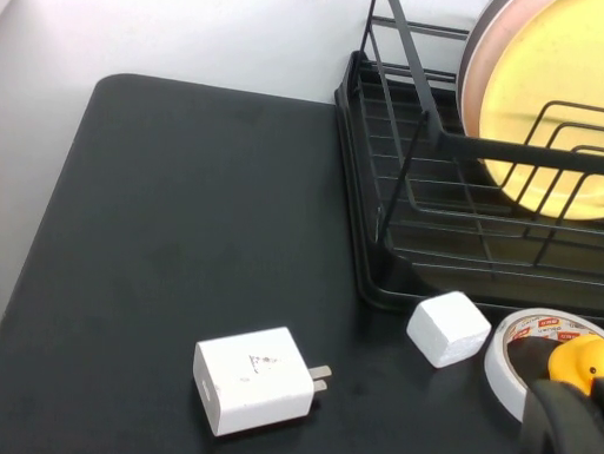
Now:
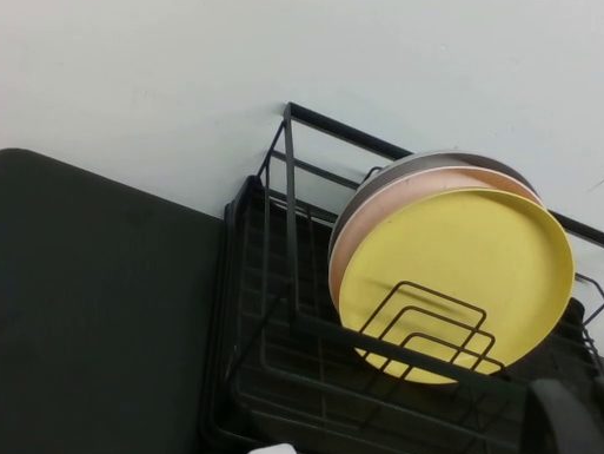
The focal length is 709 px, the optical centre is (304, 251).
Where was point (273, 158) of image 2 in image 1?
[375, 25]
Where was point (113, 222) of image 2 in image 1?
[227, 123]
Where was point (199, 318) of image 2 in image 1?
[334, 197]
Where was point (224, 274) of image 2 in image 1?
[349, 151]
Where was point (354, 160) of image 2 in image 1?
[461, 6]
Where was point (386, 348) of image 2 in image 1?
[556, 157]
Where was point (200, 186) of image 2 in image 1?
[304, 76]
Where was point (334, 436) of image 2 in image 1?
[506, 279]
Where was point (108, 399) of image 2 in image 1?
[263, 280]
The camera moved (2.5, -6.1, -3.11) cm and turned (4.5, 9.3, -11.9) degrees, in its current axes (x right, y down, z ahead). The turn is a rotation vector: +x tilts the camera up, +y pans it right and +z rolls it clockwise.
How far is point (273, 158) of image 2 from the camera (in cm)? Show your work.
Match in image 1: (375, 25)
Lens distortion: small
Corrected for the turn = (375, 25) rotated by (-4.5, -9.3, 11.9) degrees = (298, 93)
Shift in y = 93 - 158 = -65 px
Pixels from centre = 93 - 251 = -158 px
Depth = (focal length · move down - pixels from centre · move ahead) / shift = (709 · (-6.1) - (-158) · (-3.11)) / (-65) = (-4324.9 - 491.38) / (-65) = -4816.28 / (-65) = 74.1 cm
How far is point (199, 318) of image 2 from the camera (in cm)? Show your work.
Match in image 1: (334, 197)
Lens distortion: small
Corrected for the turn = (334, 197) rotated by (-4.5, -9.3, 11.9) degrees = (224, 248)
Shift in y = 248 - 318 = -70 px
Pixels from centre = 248 - 251 = -3 px
Depth = (focal length · move down - pixels from centre · move ahead) / shift = (709 · (-6.1) - (-3) · (-3.11)) / (-70) = (-4324.9 - 9.33) / (-70) = -4334.23 / (-70) = 61.9 cm
